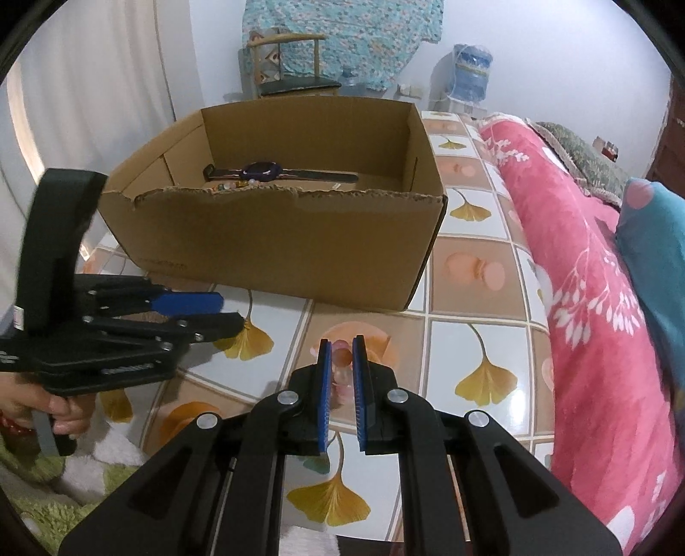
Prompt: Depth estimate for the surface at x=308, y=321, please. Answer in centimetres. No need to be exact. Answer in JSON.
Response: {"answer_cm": 21}

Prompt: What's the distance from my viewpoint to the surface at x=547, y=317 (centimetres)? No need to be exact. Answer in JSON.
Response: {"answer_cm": 22}

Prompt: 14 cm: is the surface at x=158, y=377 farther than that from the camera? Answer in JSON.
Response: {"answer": false}

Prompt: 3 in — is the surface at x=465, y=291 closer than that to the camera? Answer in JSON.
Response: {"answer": false}

